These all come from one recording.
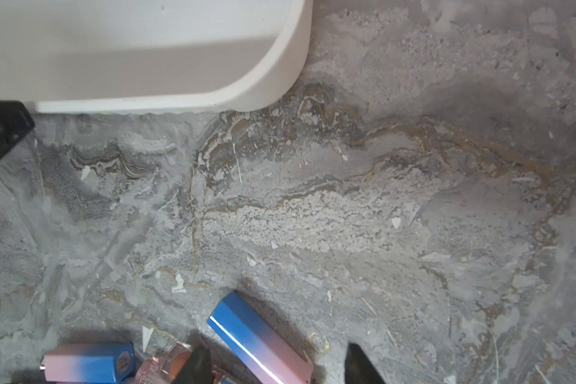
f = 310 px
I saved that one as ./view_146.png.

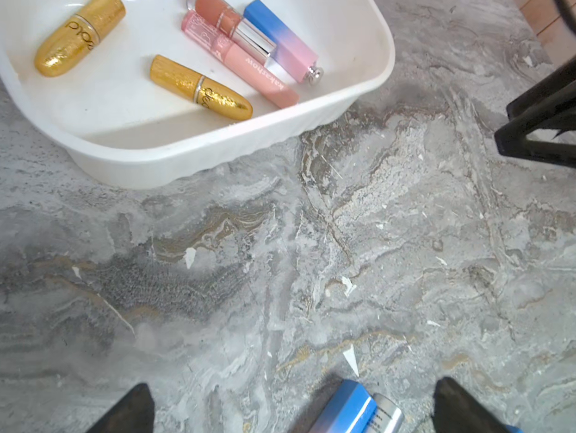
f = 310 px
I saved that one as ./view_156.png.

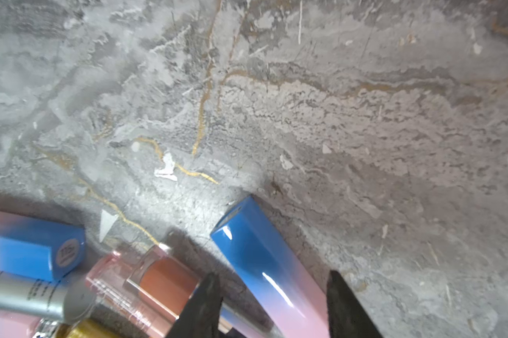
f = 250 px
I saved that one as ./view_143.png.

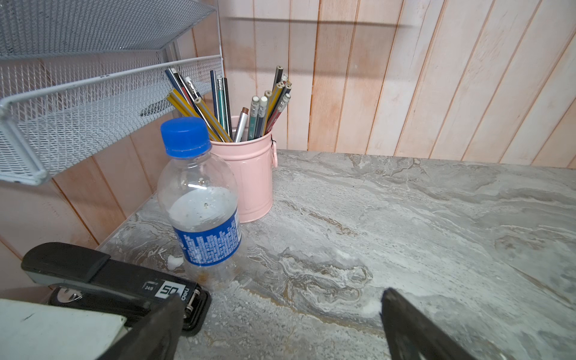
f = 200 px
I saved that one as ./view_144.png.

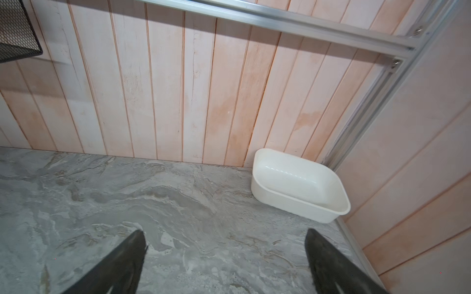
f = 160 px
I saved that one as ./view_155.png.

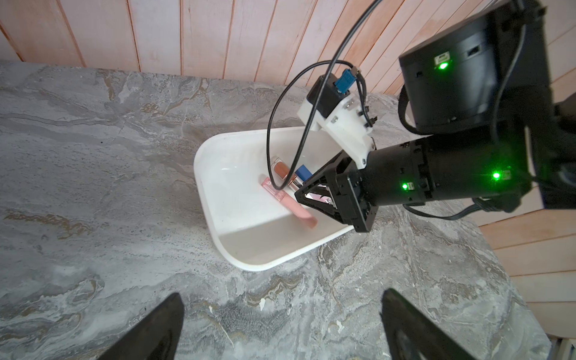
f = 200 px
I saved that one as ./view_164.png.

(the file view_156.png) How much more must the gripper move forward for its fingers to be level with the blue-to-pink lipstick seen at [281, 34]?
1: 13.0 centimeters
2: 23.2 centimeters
2
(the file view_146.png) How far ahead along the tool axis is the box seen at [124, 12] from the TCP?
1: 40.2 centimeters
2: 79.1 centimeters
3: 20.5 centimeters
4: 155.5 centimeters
3
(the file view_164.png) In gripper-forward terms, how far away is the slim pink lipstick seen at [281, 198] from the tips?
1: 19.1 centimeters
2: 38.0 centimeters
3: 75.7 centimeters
1
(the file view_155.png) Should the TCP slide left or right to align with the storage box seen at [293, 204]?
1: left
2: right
2
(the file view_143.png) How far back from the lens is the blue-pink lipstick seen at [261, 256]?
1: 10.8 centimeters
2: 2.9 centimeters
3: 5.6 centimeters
1
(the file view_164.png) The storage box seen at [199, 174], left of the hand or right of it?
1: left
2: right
1
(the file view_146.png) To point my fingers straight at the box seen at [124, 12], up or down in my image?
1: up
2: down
1
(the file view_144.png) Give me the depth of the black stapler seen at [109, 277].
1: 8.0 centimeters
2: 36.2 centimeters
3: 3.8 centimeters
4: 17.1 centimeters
4
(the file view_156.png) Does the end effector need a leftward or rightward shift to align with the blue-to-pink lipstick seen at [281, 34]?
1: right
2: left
2
